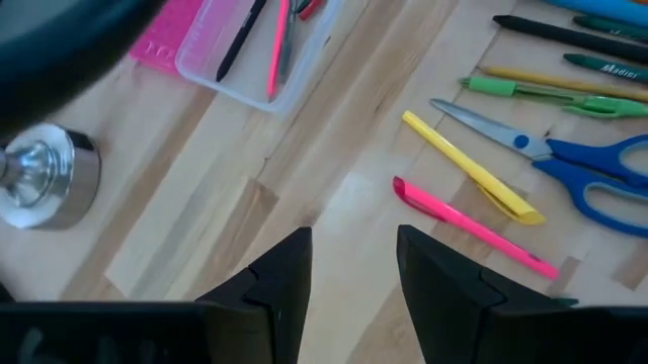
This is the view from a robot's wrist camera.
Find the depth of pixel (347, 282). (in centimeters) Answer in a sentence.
I'd estimate 28.3 cm.
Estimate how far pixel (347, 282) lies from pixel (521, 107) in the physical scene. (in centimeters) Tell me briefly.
Roughly 20.5 cm in a straight line.
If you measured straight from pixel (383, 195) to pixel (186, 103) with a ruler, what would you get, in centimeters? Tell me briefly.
Looks like 24.4 cm.
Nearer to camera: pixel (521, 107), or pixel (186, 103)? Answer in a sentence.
Pixel (521, 107) is closer to the camera.
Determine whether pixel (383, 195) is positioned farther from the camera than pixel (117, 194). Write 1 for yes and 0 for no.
0
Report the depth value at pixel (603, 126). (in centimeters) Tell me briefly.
Roughly 24.7 cm.
